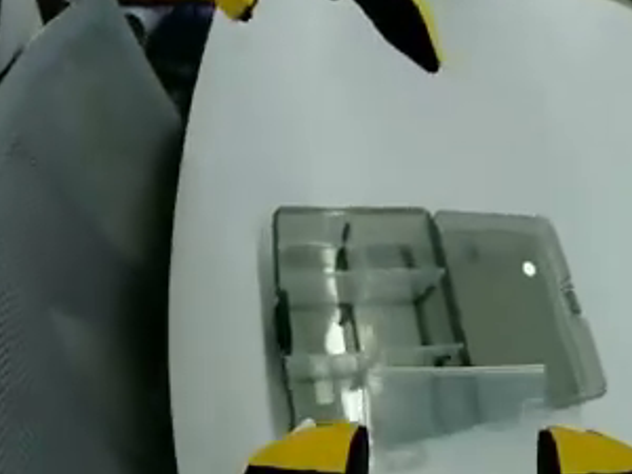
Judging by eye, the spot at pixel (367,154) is 0.405 meters from the camera.
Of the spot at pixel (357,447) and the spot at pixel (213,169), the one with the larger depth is the spot at pixel (213,169).
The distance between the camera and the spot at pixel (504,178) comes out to 0.410 meters.
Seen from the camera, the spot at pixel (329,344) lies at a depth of 0.312 meters.
